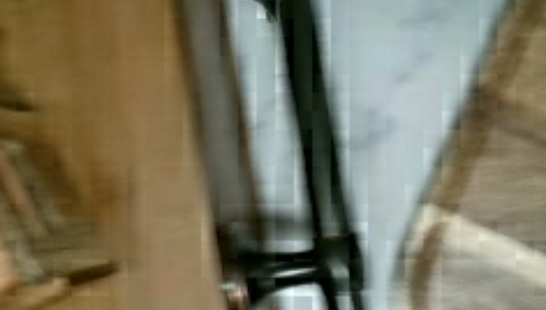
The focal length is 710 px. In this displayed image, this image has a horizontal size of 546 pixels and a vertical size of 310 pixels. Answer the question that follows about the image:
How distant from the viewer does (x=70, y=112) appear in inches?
12.12

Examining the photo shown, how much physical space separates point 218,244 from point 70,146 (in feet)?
0.245

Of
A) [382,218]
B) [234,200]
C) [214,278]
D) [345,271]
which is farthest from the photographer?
[382,218]

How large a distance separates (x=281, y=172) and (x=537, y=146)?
0.472ft

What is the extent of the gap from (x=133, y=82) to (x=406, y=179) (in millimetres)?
173

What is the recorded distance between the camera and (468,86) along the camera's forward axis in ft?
1.309

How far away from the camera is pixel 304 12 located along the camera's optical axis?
0.338 metres

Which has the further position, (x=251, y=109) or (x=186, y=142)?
(x=251, y=109)

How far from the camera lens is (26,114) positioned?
0.299 meters

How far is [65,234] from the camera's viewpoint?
10.87 inches

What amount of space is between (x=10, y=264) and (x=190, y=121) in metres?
0.091

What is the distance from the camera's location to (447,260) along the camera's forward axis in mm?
387

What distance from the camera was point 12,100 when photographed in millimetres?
312

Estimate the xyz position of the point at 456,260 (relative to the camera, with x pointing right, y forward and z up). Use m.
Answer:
(0.101, 0.386, -0.058)

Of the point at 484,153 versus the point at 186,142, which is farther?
the point at 484,153

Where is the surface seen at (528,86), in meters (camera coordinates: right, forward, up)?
(0.139, 0.381, 0.037)

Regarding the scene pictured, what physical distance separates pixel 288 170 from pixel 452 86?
4.15 inches

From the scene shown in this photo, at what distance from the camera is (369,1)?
0.411 meters

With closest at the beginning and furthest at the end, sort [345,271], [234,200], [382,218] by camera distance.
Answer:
[345,271] → [234,200] → [382,218]

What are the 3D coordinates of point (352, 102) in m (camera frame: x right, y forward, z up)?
(0.046, 0.411, 0.030)

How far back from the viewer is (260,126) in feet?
1.371

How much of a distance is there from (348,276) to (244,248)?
1.97 inches

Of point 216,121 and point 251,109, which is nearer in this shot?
point 216,121
